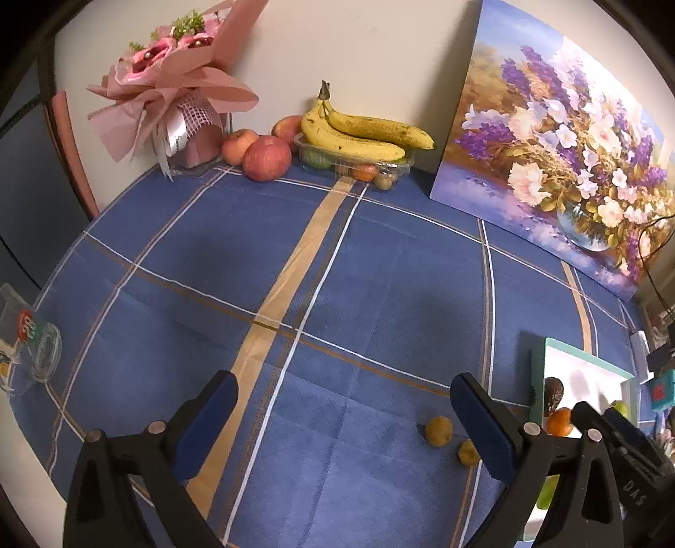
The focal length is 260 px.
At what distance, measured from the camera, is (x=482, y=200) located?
0.35 meters

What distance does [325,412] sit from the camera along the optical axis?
19.9 cm

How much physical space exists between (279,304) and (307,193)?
188 mm

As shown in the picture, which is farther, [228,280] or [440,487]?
[228,280]

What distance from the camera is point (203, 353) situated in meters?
0.21

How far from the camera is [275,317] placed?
241 mm

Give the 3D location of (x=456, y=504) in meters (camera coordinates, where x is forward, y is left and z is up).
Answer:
(0.157, -0.102, -0.184)

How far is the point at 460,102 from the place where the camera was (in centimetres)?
26.4

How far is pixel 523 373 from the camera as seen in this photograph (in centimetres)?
23.2

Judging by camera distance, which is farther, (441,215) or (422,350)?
(441,215)

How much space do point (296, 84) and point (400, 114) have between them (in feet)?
0.65

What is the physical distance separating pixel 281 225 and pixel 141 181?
0.34 m

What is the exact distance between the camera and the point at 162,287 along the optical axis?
24.2 cm

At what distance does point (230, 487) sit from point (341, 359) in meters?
0.15

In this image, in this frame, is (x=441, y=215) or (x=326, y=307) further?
(x=441, y=215)

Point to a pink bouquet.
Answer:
(177, 84)

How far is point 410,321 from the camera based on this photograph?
25.5cm

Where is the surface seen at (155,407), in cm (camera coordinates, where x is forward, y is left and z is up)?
(17.5, 16.9, -10.1)

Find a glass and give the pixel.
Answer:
(38,345)
